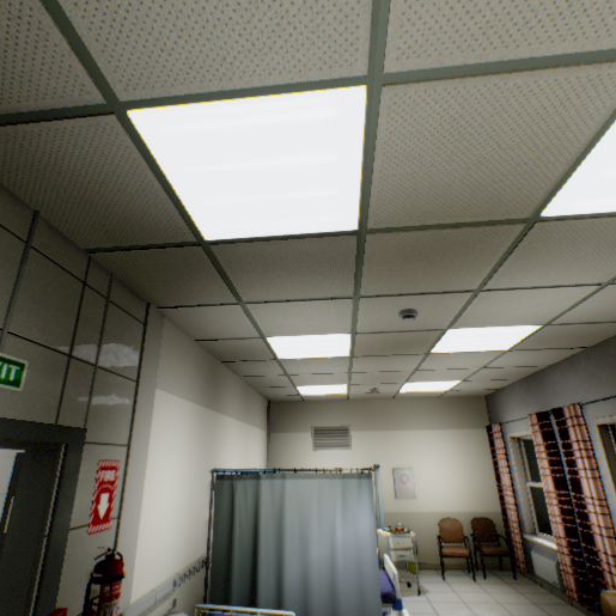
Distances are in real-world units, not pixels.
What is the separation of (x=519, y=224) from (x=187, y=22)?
2027mm

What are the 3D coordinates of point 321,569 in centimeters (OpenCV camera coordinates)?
(13, 275, 395)

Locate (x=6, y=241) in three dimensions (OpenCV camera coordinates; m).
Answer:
(-1.51, -0.33, 1.89)

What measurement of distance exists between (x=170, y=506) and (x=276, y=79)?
11.8ft

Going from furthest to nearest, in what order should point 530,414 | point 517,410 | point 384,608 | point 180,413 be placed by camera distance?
point 517,410, point 530,414, point 384,608, point 180,413

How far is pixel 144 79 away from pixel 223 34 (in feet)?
1.16

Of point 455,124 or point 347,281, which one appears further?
point 347,281

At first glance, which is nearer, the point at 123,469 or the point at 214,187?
the point at 214,187

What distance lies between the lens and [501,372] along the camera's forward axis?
20.5ft

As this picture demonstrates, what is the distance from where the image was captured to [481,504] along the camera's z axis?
7756 mm

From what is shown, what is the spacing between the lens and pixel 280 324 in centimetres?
390

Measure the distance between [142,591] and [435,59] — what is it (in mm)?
3892

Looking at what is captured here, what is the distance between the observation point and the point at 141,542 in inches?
117

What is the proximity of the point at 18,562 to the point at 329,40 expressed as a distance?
2801 millimetres

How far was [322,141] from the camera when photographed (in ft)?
5.58

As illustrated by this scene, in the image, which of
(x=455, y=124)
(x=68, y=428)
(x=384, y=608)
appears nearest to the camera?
(x=455, y=124)

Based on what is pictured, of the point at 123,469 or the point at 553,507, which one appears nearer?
the point at 123,469

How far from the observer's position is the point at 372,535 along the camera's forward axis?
402cm

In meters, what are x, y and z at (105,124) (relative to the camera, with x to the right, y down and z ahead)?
(-0.84, -0.76, 1.58)

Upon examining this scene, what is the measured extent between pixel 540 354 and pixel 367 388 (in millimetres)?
3048

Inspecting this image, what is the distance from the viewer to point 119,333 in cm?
282

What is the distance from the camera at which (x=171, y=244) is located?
2.47 meters

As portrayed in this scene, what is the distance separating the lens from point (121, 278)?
9.37 feet
